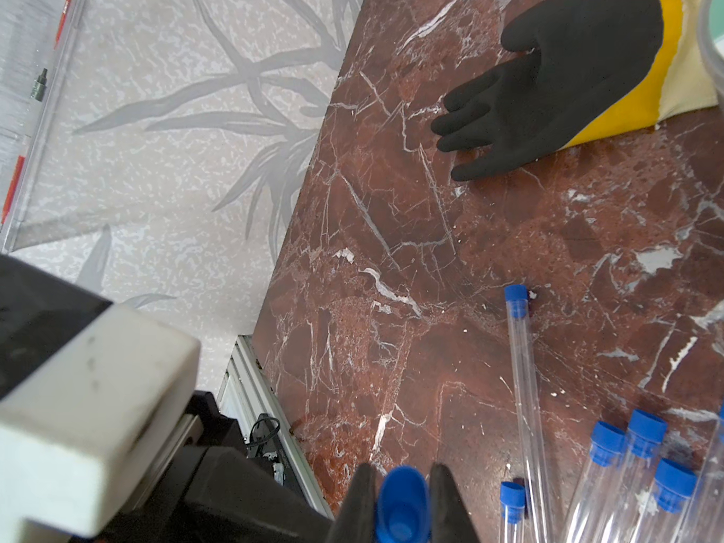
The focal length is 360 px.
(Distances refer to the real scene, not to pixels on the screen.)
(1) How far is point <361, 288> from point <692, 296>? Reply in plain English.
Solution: It's about 30.9 cm.
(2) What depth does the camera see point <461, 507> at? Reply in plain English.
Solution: 7.4 cm from the camera.
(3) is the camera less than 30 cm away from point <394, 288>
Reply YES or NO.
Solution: NO
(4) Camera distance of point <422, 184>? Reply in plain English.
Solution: It's 37.5 cm away.
